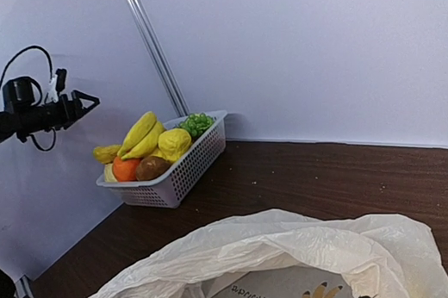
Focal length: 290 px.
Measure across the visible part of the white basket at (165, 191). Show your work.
Real size ≈ 32.0 cm
Opposite edges: (123, 200), (225, 139)
Size in pixels = √((225 − 123)² + (200 − 139)²) = 119 px
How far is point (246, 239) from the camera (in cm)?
28.4
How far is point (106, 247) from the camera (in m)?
0.632
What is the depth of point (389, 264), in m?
0.208
